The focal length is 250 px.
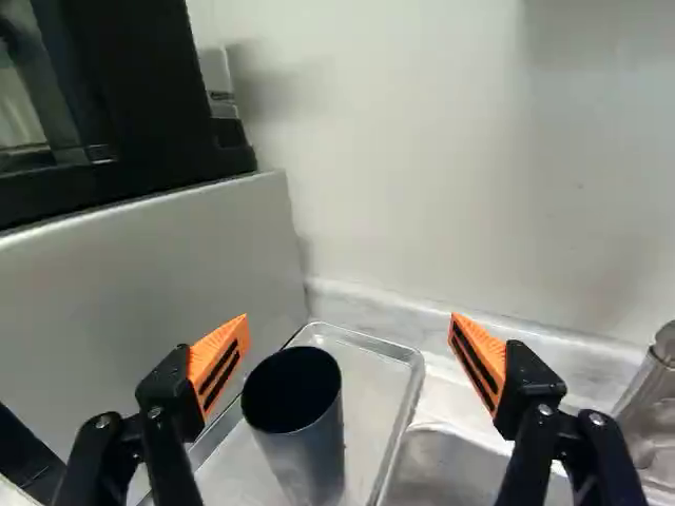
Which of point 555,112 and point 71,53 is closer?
point 71,53

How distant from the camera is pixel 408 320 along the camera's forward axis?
1.488 feet

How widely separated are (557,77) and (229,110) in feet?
1.294

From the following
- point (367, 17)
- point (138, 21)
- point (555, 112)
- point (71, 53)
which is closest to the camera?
point (71, 53)

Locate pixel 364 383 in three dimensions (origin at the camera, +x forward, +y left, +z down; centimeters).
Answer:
(41.5, -2.8, 19.9)

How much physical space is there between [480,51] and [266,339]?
0.483 meters

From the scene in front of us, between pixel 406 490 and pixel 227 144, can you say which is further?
pixel 406 490

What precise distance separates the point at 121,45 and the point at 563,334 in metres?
0.613

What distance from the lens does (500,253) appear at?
0.363 metres

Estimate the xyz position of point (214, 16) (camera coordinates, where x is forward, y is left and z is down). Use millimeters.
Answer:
(394, 215, -398)

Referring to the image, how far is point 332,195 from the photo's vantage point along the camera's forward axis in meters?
0.442

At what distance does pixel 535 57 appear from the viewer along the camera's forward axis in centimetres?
26.1

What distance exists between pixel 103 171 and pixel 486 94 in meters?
0.404

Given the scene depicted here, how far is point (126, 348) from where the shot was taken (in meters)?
0.229

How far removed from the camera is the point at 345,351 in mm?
477

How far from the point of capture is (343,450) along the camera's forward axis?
25.7cm

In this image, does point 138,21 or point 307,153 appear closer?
point 138,21

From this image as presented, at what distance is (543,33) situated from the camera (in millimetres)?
250

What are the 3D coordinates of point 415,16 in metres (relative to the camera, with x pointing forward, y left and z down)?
(0.291, -0.079, -0.291)

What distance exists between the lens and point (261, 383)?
0.241 metres

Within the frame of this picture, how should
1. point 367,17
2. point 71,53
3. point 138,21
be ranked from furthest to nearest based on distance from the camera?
point 367,17 → point 138,21 → point 71,53

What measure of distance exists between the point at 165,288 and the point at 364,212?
299mm

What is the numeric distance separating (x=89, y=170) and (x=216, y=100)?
0.181 metres
